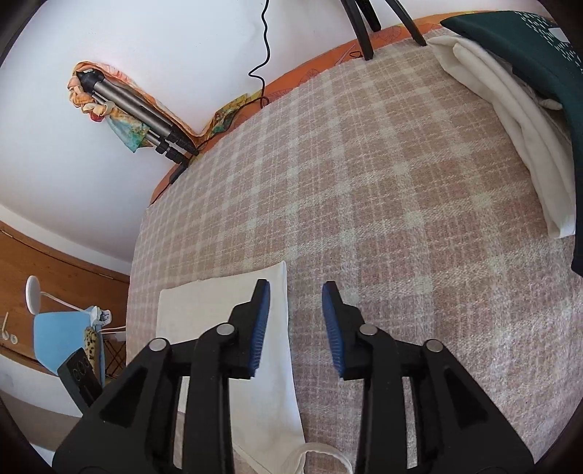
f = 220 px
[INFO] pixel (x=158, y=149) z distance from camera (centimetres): 37.6
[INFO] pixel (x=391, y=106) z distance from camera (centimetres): 16.3
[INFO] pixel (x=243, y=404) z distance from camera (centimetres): 14.3
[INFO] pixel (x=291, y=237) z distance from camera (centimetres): 18.2
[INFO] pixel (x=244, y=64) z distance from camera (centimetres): 29.4
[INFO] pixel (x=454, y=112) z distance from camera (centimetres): 12.4
